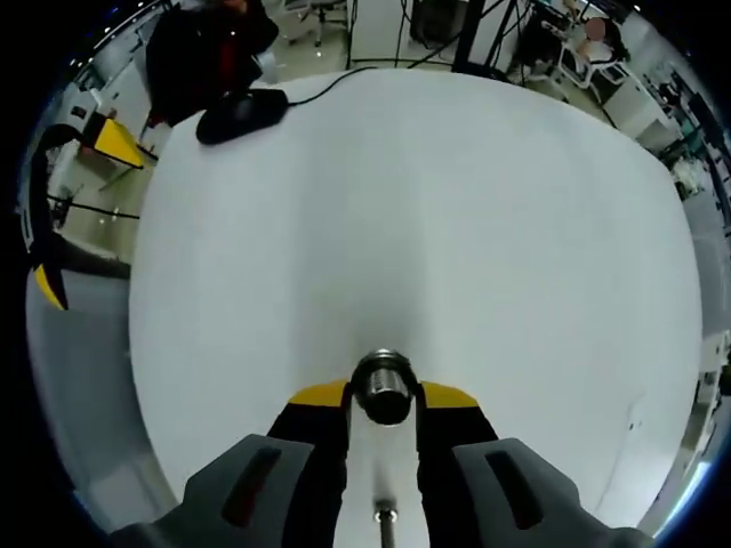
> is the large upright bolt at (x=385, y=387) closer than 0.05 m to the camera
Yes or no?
No.
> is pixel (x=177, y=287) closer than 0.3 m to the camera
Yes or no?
Yes.
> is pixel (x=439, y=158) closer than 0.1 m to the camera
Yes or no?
No.
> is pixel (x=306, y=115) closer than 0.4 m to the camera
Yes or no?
Yes.
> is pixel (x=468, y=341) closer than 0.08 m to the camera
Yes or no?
No.
